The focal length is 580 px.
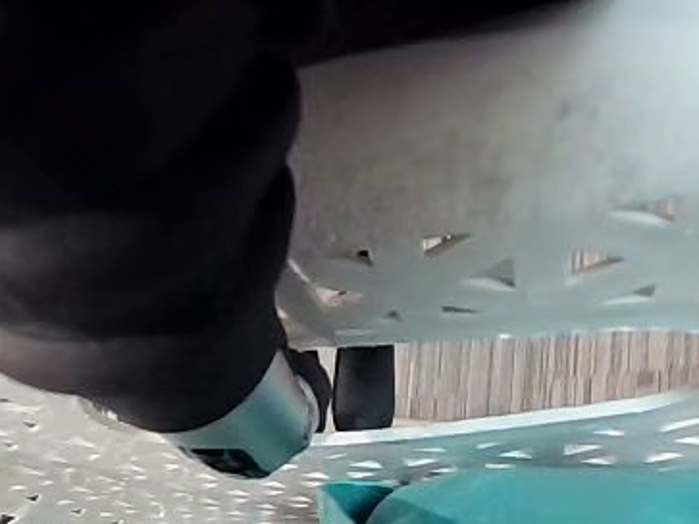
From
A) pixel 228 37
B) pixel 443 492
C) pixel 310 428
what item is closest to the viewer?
pixel 228 37

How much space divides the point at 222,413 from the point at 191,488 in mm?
141

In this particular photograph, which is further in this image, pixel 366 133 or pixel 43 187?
pixel 366 133

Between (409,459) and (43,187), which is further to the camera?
(409,459)

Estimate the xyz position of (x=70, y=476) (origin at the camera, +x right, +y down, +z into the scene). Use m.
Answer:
(-0.091, 0.070, 0.186)

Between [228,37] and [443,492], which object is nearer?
[228,37]

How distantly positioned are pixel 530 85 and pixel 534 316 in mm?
44

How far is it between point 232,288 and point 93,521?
21.5 cm

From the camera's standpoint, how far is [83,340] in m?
0.06

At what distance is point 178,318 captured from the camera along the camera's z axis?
0.203 ft

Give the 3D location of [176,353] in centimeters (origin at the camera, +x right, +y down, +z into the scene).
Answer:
(-1.9, 1.0, 6.5)

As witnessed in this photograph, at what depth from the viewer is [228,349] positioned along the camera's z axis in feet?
0.23

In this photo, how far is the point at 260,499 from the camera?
20.4 centimetres

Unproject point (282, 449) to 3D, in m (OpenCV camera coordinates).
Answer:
(-0.012, 0.032, 0.098)

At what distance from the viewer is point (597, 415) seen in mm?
125

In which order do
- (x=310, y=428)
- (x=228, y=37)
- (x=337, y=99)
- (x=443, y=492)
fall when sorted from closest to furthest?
(x=228, y=37) < (x=337, y=99) < (x=310, y=428) < (x=443, y=492)

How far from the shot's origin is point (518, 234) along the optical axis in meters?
0.07

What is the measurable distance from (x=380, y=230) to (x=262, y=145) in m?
0.03

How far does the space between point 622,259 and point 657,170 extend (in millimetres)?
16

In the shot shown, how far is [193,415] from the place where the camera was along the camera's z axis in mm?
76

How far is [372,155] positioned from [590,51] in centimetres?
2.5

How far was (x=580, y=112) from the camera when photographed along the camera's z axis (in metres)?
0.06

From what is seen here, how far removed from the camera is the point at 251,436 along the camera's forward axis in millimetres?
88
